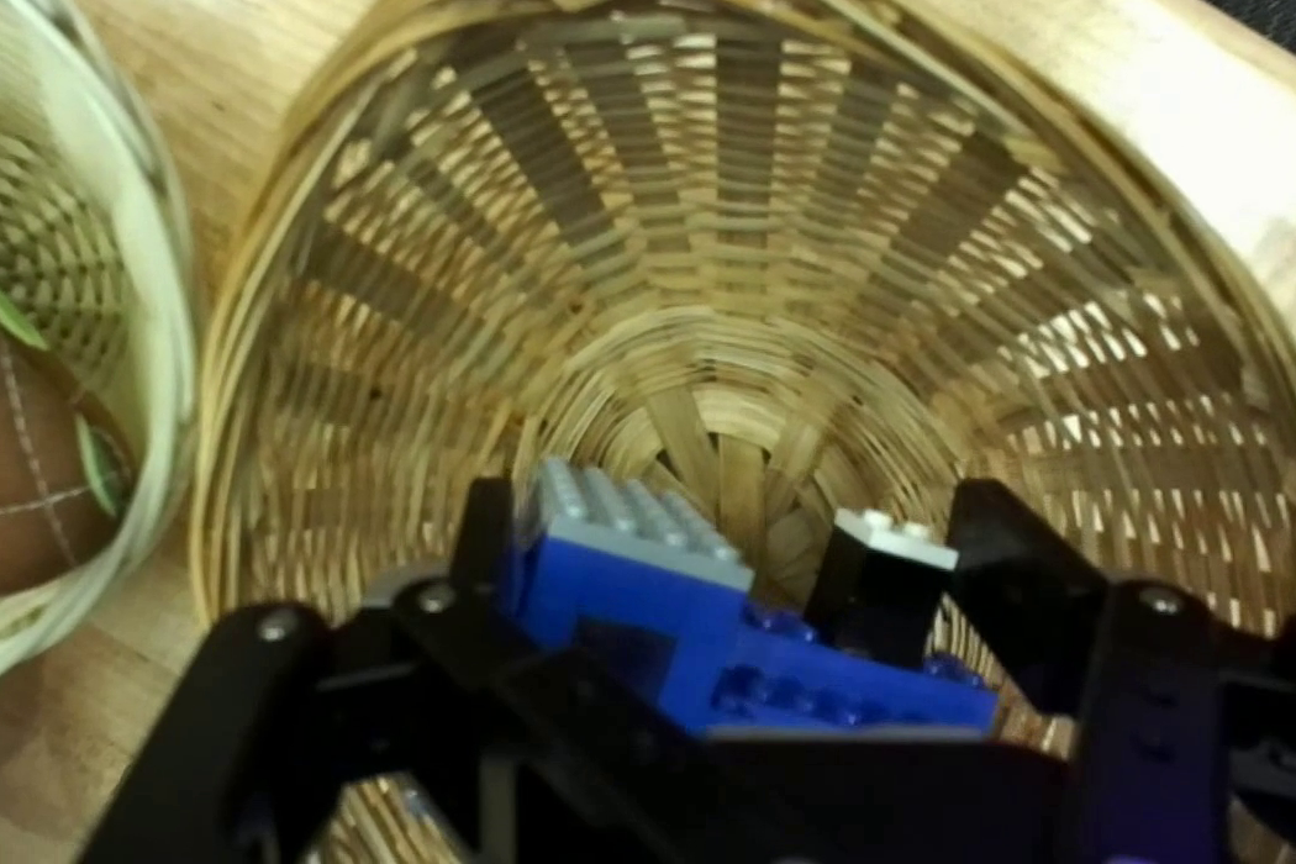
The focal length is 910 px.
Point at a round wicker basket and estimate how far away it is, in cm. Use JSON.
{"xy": [765, 162], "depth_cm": 14.7}
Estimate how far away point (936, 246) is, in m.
0.15
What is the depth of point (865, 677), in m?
0.15
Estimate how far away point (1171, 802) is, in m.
0.08
